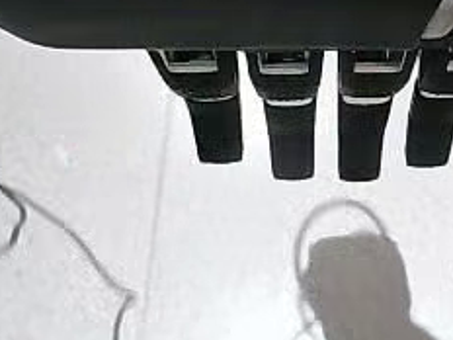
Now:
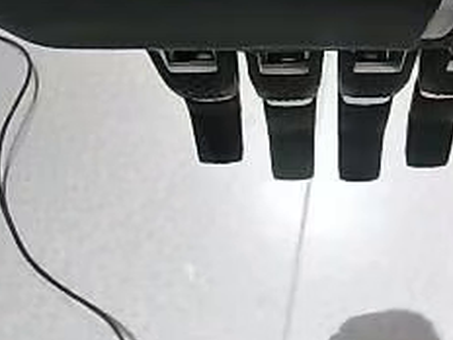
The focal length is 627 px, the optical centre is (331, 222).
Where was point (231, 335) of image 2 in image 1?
[104, 212]
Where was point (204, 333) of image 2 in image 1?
[77, 212]
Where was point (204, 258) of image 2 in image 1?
[73, 142]
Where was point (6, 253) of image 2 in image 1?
out of view
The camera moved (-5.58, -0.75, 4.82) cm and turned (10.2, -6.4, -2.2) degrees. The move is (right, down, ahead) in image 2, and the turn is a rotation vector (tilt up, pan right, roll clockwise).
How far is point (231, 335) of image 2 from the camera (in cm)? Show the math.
In image 1: (104, 212)
Lens distortion: small
Without the rotation = (104, 212) rotated by (-10.2, 6.4, 2.2) degrees = (177, 316)
Disparity in x = 177 - 231 = -54 px
Pixels from centre = 177 - 331 = -154 px
Depth = (focal length * move right - pixels from centre * move ahead) / disparity = (627 * (-5.58) - (-154) * 4.82) / (-54) = (-3498.66 - (-742.28)) / (-54) = -2756.38 / (-54) = 51.0 cm
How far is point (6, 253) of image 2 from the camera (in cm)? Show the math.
In image 1: out of view, so can't triangulate
Depth by eye ~ 57.0 cm
